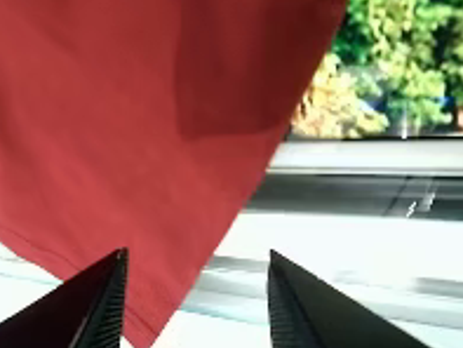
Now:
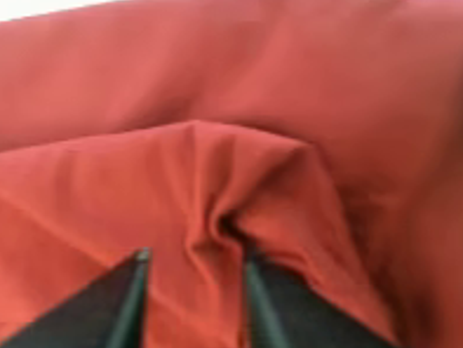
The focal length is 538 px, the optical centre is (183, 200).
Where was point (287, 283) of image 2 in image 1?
on the gripper
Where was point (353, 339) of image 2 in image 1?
on the gripper
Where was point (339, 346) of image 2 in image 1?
on the gripper
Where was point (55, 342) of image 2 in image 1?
on the gripper
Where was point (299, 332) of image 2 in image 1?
on the gripper
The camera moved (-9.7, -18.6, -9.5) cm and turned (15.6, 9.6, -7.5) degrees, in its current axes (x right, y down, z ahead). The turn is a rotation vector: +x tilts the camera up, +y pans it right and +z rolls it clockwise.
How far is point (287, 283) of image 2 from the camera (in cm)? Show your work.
Same point in image 1: it moves with the camera, so can't triangulate
Estimated depth ≈ 17.4 cm
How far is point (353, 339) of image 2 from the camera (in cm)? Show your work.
Same point in image 1: it moves with the camera, so can't triangulate
Estimated depth ≈ 13.8 cm
